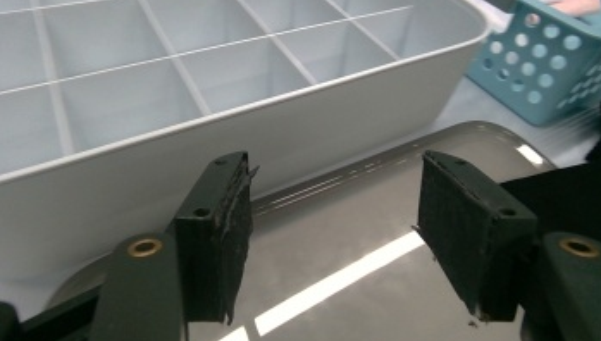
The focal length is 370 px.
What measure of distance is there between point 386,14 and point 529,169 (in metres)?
0.146

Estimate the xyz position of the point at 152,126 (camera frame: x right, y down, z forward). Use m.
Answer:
(-0.091, -0.027, 0.226)

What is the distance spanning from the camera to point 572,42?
0.785ft

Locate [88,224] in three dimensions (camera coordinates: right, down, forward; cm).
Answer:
(-9.1, 2.3, 16.0)

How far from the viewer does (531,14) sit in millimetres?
254

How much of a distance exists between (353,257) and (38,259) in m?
0.149

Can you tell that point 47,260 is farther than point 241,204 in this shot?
Yes

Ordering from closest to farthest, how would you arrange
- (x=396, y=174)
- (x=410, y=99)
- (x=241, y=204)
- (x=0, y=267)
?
(x=241, y=204) < (x=0, y=267) < (x=410, y=99) < (x=396, y=174)

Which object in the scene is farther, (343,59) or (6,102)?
(343,59)

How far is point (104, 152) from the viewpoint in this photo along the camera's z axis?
133 millimetres

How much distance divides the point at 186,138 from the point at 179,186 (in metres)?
0.032

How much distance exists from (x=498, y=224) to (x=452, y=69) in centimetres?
17.2

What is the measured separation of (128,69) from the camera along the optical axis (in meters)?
0.196

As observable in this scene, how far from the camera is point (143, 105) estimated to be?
0.704 ft

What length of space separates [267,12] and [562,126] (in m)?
0.253

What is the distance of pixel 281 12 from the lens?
31.1 centimetres

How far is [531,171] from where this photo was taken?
0.254 m

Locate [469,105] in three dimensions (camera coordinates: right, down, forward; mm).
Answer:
(135, -52, 297)

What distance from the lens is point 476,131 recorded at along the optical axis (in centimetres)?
27.3

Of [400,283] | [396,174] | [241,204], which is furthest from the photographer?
[396,174]

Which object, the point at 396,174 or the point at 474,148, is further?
the point at 474,148

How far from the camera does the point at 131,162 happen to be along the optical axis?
143mm

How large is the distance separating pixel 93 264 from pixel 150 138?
0.082 metres
